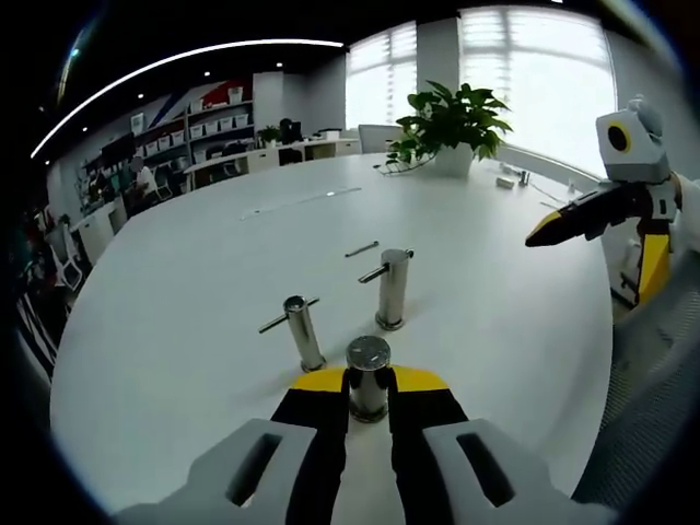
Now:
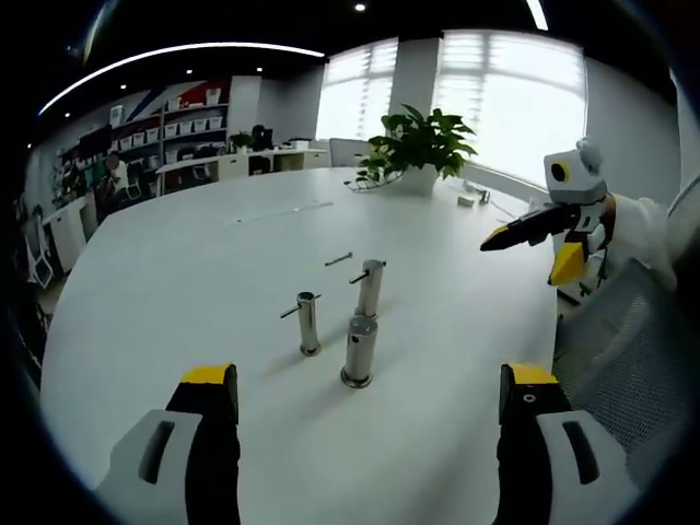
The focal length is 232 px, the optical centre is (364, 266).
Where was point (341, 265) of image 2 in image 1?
[364, 255]
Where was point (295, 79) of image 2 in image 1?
[318, 71]
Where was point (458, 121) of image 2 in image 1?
[489, 96]
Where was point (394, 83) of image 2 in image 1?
[418, 67]
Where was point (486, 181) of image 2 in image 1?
[522, 163]
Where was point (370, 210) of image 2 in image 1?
[402, 194]
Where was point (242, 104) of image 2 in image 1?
[266, 100]
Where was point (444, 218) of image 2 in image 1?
[482, 200]
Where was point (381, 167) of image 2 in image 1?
[412, 149]
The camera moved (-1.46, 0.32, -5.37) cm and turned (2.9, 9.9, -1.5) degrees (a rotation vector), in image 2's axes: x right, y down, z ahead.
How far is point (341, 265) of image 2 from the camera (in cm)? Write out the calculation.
Match in image 1: (364, 255)
Lens distortion: small
Without the rotation = (364, 255) rotated by (-2.9, -9.9, 1.5) degrees = (324, 266)
Parallax in x = 324 - 341 = -17 px
Pixels from centre = 324 - 364 = -40 px
Depth = (focal length * move right - pixels from centre * move ahead) / parallax = (232 * (-1.46) - (-40) * (-5.37)) / (-17) = (-338.72 - 214.8) / (-17) = -553.52 / (-17) = 32.6 cm
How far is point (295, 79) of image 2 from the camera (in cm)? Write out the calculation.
Match in image 1: (318, 71)
Lens distortion: too large to triangulate
Depth by eye: about 375.0 cm
